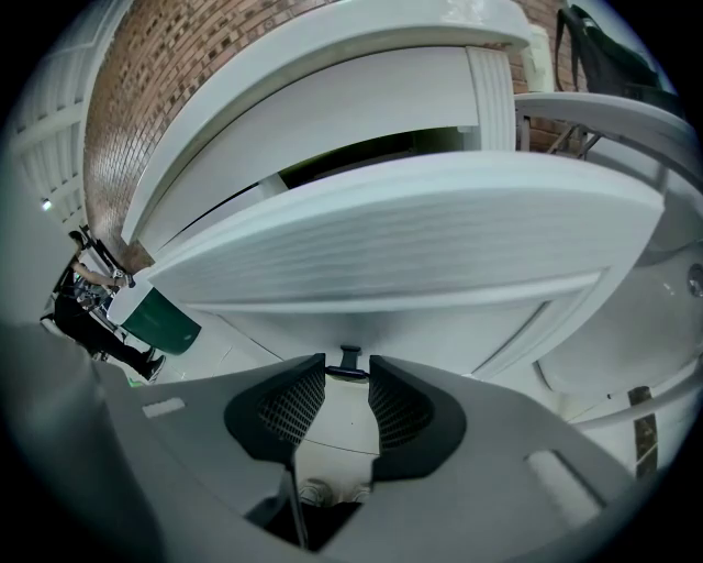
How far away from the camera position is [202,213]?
0.26 m

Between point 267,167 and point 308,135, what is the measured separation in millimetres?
75

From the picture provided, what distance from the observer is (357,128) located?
15.1 cm

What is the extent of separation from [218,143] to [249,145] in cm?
6.0

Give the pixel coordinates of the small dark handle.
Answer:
[349, 362]

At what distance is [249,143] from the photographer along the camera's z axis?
0.17 metres

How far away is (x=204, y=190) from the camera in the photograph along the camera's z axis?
22.2 cm

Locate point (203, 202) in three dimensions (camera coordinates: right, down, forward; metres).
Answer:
(-0.278, -0.141, 0.240)

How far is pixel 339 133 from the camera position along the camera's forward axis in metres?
0.16

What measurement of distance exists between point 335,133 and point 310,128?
1.24 inches

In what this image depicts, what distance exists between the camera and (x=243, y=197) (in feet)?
0.76

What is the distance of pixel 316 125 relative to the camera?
0.499 feet

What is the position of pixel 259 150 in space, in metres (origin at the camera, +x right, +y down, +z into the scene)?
(-0.121, -0.171, 0.176)

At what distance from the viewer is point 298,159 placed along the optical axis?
185mm
